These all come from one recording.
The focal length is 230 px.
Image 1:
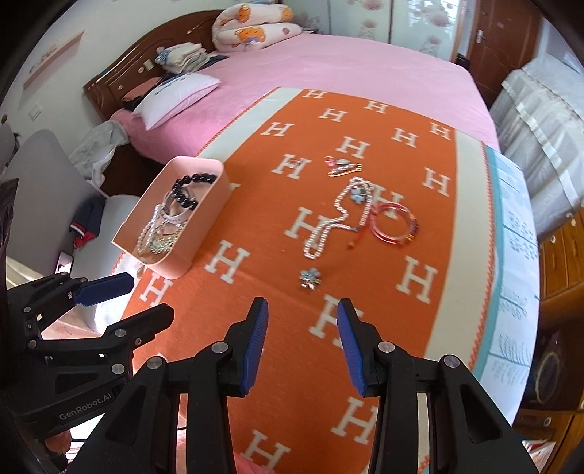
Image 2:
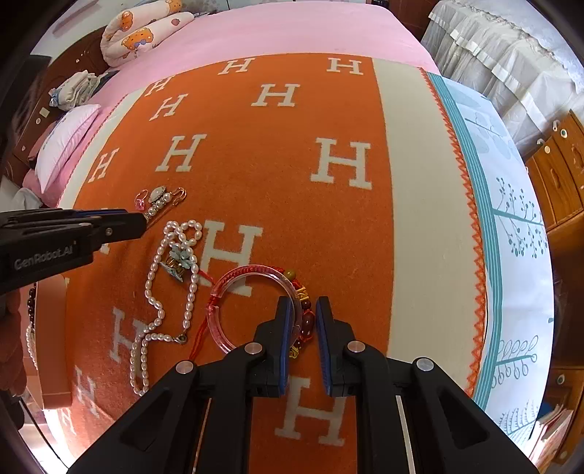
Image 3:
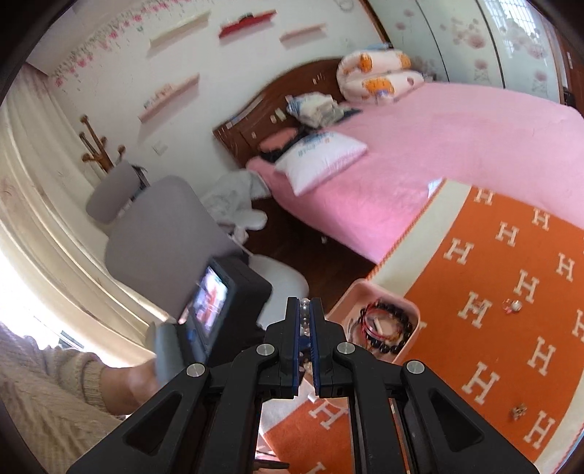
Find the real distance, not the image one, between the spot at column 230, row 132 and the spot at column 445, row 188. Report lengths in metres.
~1.52 meters
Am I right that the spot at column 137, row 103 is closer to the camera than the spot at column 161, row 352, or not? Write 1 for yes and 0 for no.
0
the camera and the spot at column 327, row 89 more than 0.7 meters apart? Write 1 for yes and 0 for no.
1
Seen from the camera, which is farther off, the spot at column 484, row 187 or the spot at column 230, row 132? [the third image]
That would be the spot at column 230, row 132.
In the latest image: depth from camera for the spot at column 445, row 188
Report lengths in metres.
The camera is 0.43 meters from the spot at column 445, row 188.
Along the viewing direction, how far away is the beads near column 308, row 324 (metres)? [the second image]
Maybe 0.12 meters.
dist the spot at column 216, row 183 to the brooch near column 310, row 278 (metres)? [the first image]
It comes to 0.17 meters.
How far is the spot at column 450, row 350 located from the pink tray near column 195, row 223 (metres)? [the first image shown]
Around 0.34 meters.
